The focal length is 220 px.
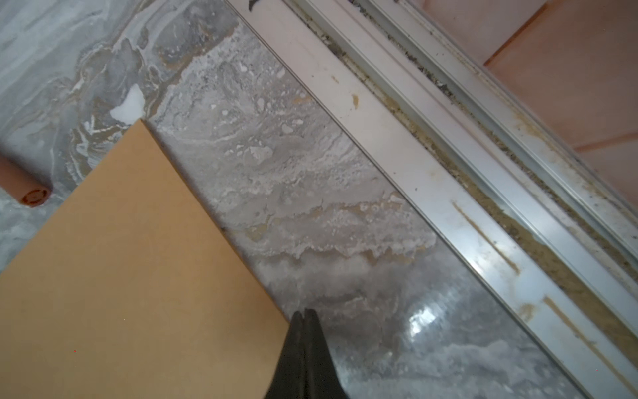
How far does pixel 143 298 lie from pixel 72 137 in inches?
3.70

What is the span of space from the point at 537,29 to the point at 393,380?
153 millimetres

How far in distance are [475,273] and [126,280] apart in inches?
6.56

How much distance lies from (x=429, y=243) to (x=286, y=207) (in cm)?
6.4

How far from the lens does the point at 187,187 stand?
11.2 cm

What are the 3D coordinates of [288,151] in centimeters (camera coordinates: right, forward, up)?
(-0.8, 10.5, 2.0)

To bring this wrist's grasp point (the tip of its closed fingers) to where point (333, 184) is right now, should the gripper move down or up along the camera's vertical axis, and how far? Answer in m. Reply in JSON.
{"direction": "up", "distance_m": 0.056}

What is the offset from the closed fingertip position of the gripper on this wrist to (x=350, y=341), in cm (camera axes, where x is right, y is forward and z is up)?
(1.8, 0.2, -0.8)

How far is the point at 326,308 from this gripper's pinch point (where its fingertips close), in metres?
0.010

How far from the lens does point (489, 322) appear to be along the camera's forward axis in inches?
3.48

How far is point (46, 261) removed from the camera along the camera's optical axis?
123mm

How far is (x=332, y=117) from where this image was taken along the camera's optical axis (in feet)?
0.351

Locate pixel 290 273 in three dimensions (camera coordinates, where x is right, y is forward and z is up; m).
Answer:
(-0.007, 0.102, -0.033)

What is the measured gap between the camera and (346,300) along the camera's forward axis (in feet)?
0.321

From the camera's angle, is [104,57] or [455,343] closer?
[455,343]

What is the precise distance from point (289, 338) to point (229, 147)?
8.2 centimetres

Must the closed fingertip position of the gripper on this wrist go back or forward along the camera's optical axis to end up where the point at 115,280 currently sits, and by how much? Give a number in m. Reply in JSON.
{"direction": "forward", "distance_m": 0.019}

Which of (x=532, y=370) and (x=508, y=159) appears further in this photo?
(x=508, y=159)

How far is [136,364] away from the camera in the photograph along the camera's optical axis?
11.0cm

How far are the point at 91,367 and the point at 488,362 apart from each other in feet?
0.612

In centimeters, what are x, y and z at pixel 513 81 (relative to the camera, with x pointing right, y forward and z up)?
(11.0, 11.7, 5.7)

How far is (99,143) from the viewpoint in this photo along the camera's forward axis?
0.398 ft

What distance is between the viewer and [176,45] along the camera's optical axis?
11.5 cm

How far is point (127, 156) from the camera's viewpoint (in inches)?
4.60
